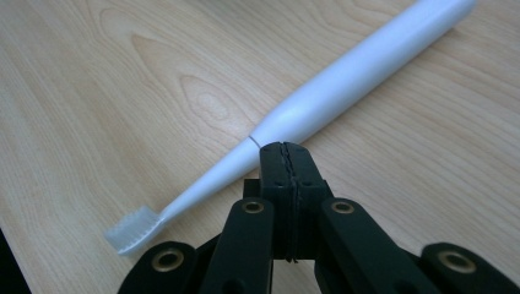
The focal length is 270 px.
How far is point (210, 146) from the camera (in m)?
0.152
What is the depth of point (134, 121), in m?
0.164
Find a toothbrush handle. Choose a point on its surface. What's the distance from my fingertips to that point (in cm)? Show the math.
Where the fingertips would meet: at (280, 162), depth ≈ 11.2 cm
Toothbrush handle: at (325, 96), depth ≈ 13.8 cm
Forward = object depth - fingertip depth = 13.8 - 11.2 = 2.6 cm
Right of the fingertips ≈ 2.5 cm
Down from the fingertips ≈ -3.3 cm
Total distance = √(forward² + right² + down²) = √(2.6² + 2.5² + (-3.3)²) = 4.9 cm
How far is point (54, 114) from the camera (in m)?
0.172
